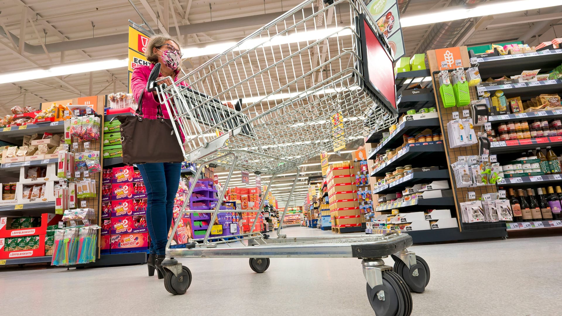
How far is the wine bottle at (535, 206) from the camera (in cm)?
346.7
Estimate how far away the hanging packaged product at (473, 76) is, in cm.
338.1
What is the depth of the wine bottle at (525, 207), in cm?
351.4
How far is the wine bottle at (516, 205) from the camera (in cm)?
353.1
